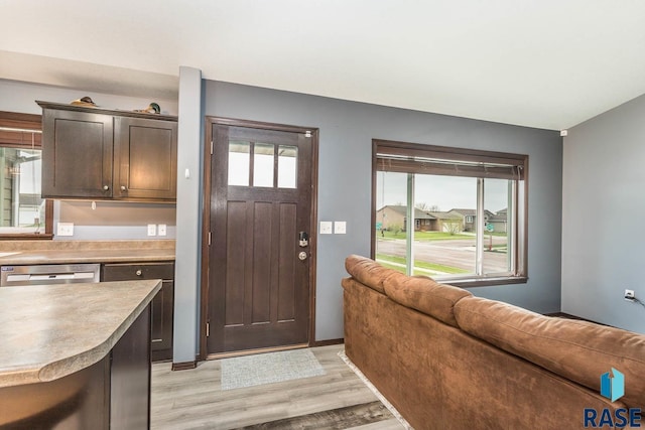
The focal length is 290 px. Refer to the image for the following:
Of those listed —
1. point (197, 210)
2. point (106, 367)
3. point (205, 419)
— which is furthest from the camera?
point (197, 210)

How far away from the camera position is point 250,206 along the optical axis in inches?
111

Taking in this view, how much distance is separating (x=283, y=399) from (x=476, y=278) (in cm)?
287

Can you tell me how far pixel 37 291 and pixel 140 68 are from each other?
206cm

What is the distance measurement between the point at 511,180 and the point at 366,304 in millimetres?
3001

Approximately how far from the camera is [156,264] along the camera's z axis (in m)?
2.53

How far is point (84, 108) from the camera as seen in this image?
256 centimetres

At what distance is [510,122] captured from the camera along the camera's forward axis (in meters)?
3.75

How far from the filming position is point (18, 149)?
2863mm

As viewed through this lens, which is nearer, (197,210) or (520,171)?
(197,210)

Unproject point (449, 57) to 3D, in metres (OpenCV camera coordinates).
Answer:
(1.10, -1.36, 2.53)

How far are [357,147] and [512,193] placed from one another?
240cm

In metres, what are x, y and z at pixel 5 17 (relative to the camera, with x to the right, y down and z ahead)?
(-2.13, -1.33, 1.97)

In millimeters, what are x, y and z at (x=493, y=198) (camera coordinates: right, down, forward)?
(2312, -218, 3957)

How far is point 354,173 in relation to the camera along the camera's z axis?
3143mm

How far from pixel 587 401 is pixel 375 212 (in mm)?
2414

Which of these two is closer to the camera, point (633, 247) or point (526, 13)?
point (526, 13)

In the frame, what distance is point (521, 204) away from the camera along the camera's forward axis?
3.91 metres

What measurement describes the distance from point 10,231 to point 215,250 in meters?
2.03

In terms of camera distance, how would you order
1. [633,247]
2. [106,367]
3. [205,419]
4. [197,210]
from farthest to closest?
[633,247]
[197,210]
[205,419]
[106,367]

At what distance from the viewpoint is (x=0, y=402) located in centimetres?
79

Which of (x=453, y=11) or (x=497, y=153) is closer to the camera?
(x=453, y=11)

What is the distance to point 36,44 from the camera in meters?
2.23
